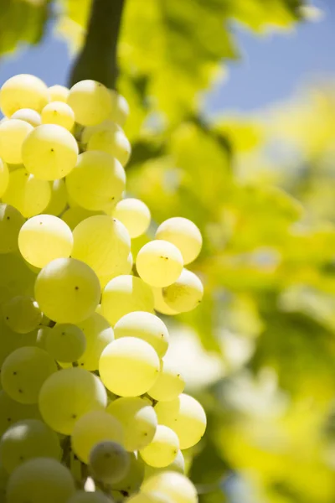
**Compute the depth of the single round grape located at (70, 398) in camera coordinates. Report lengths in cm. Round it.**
20 cm

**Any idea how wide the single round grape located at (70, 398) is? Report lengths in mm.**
15 mm

